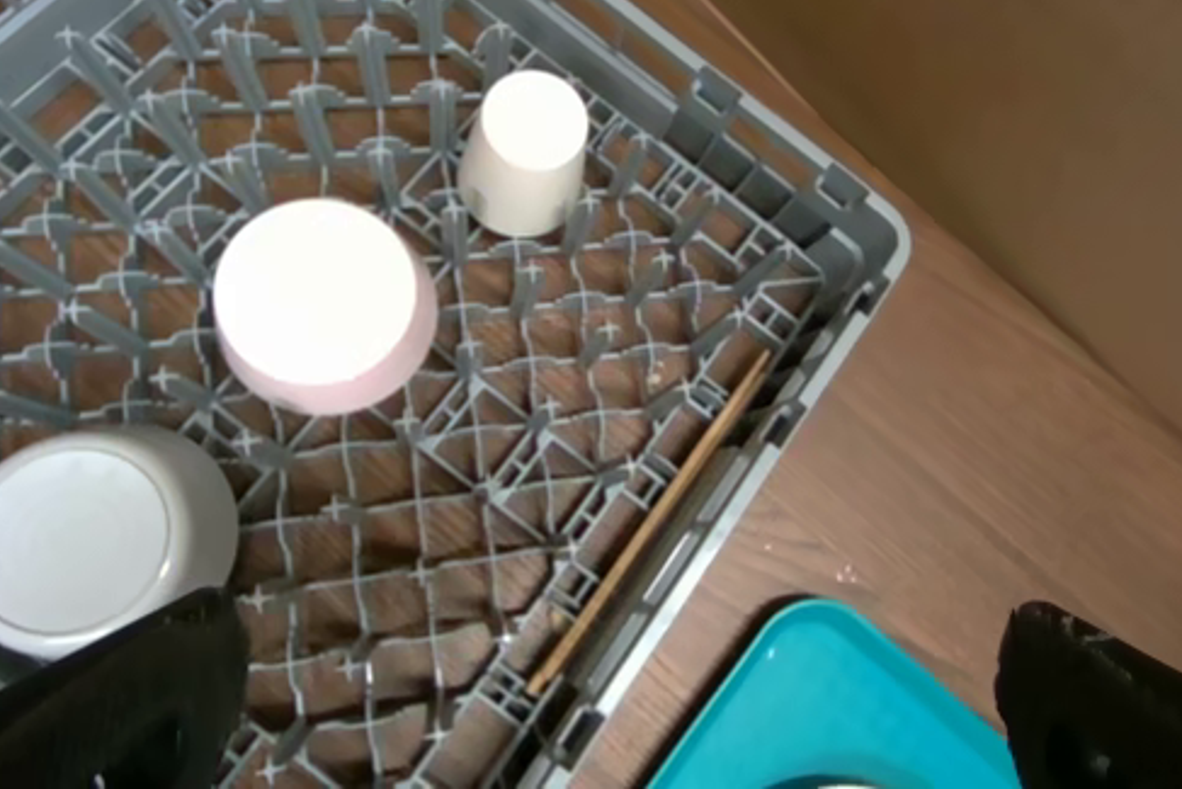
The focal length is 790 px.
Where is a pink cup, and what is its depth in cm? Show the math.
Position in the image: (321, 307)
Endpoints: (242, 228), (399, 386)
Span in the image = √((399 - 242)² + (386 - 228)²) = 223 px
Physical span ≈ 11.2 cm
Depth = focal length × physical span / span in the image = 790 × 11.2 / 223 = 39.7 cm
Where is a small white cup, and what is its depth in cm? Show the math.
Position in the image: (523, 149)
Endpoints: (466, 147), (582, 160)
Span in the image = √((582 - 466)² + (160 - 147)²) = 117 px
Physical span ≈ 6.4 cm
Depth = focal length × physical span / span in the image = 790 × 6.4 / 117 = 43.2 cm
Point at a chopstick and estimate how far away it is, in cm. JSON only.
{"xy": [649, 525], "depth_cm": 47.9}
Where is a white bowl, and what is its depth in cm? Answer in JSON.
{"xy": [93, 545], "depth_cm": 35.0}
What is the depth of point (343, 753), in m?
0.430
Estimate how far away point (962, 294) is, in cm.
59.1
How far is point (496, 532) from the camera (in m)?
0.469
